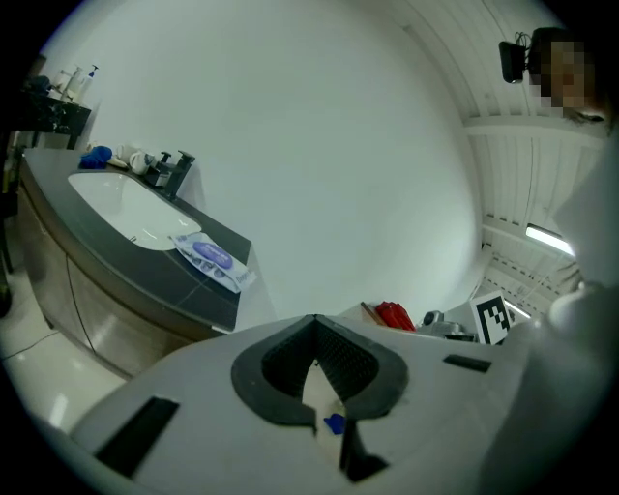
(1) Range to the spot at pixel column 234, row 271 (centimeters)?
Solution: 31.8 cm
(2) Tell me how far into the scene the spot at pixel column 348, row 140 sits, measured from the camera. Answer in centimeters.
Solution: 59.5 cm
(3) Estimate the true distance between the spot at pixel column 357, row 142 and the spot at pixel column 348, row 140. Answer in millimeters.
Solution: 50 mm
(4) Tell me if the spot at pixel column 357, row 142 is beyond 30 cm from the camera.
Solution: Yep
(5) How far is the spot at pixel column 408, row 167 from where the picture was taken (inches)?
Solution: 29.4 in
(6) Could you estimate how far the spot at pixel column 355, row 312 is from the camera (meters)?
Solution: 1.015 m
